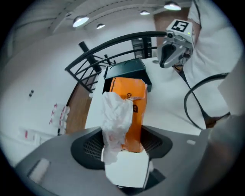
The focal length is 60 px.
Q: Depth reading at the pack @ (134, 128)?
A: 7.4 cm
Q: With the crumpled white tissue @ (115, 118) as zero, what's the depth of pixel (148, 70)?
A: 30.4 cm
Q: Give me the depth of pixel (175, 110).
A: 20.1 cm
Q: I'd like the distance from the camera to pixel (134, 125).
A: 7.4 cm
